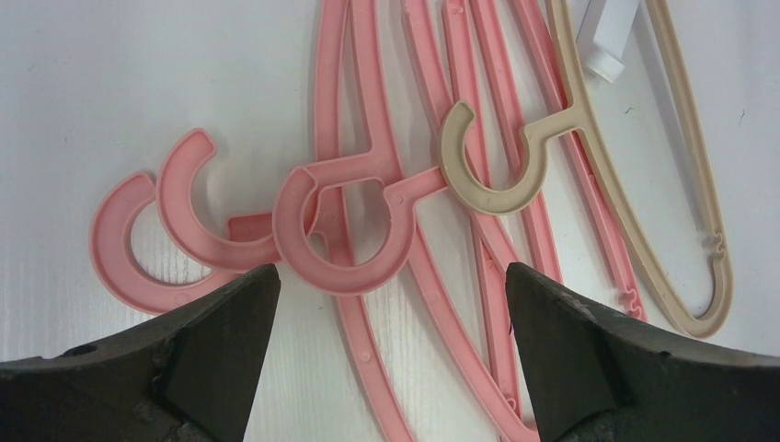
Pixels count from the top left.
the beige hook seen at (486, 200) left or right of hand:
right
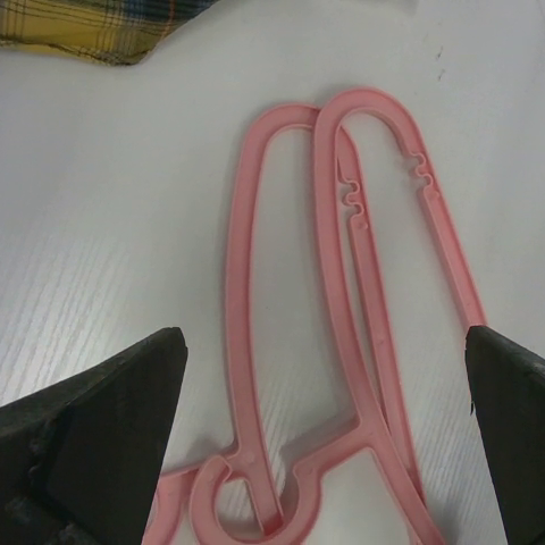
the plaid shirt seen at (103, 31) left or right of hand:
left
